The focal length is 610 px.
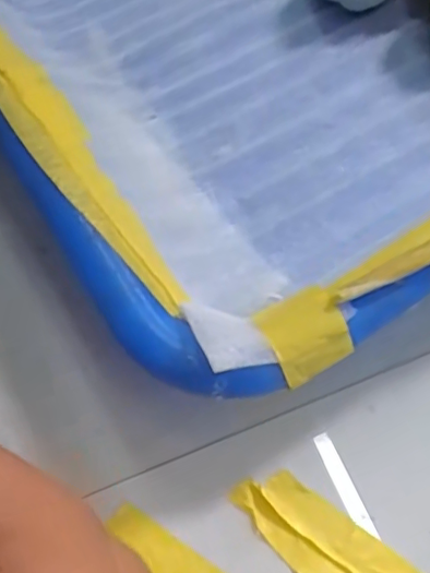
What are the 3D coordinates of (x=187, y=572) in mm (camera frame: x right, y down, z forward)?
(-6, 61, 126)

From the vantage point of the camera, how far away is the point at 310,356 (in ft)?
0.390

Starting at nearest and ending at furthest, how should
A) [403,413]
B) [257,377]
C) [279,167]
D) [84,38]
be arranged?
[257,377], [403,413], [279,167], [84,38]

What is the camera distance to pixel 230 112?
0.579ft

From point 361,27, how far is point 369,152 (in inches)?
1.76

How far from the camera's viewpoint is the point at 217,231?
159mm

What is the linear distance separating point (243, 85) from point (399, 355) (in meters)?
0.089

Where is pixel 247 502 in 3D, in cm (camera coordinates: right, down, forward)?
(0.7, 4.8, 13.2)

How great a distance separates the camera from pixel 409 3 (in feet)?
0.630

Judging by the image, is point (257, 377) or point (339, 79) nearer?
point (257, 377)

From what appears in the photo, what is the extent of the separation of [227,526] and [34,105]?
0.350ft

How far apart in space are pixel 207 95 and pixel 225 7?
33mm

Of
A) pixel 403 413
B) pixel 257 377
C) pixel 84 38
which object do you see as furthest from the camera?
pixel 84 38

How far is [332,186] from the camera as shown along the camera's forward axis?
16.6 cm

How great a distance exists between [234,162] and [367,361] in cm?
6.4

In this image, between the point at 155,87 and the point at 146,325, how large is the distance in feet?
0.287

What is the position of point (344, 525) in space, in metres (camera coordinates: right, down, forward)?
(0.028, 0.052, 0.130)

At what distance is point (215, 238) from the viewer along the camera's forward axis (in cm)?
15.8

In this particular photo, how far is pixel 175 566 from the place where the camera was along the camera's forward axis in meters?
0.127

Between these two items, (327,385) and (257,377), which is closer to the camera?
(257,377)

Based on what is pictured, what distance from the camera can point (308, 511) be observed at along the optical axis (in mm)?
131

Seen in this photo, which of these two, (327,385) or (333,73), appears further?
(333,73)

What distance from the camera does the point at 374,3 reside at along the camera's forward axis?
0.186m
